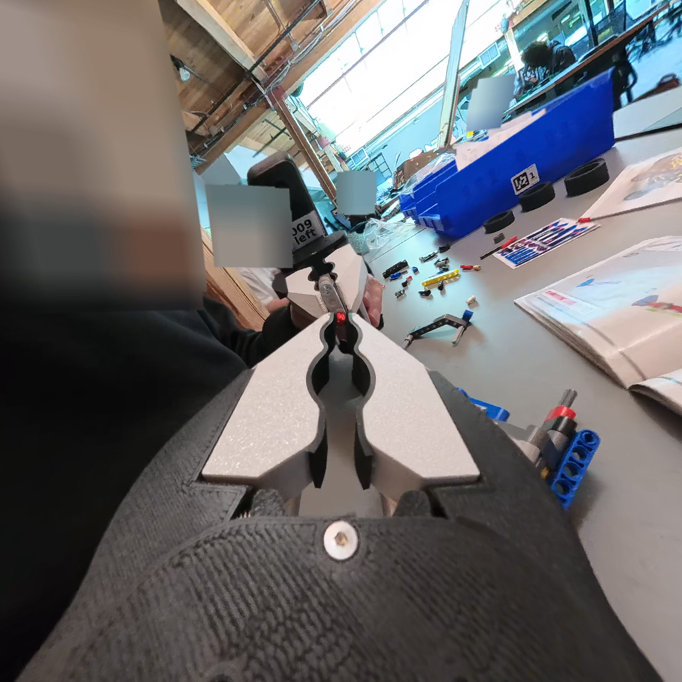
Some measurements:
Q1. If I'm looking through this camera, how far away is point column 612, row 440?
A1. 13.3 cm

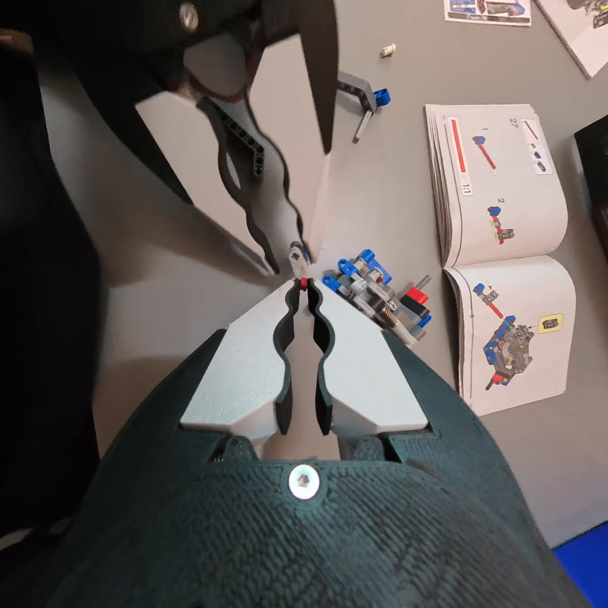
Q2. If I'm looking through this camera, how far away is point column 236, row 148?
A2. 18.9 cm

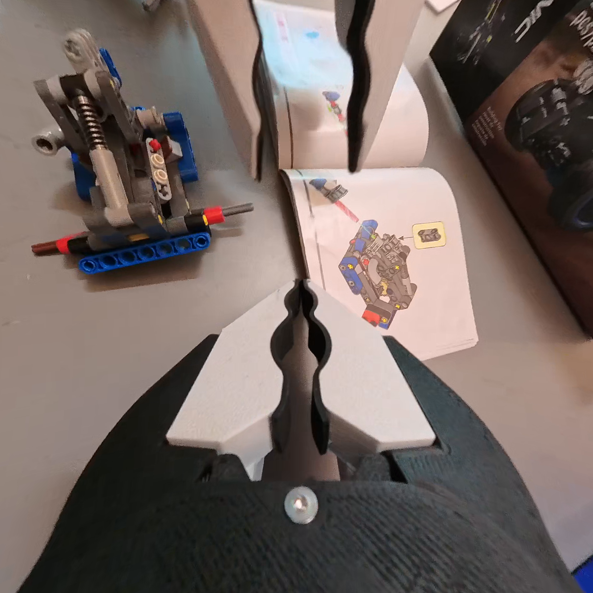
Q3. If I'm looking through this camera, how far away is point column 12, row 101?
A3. 15.2 cm

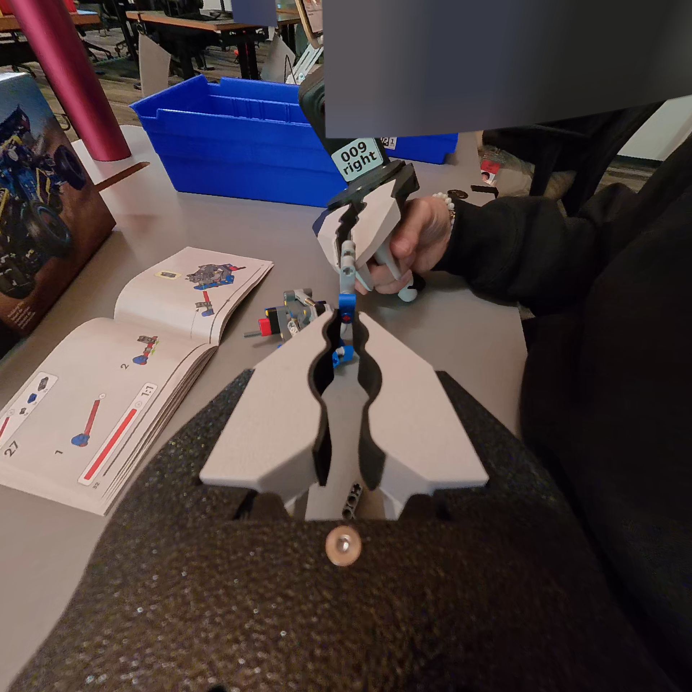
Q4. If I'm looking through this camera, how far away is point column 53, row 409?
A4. 20.3 cm

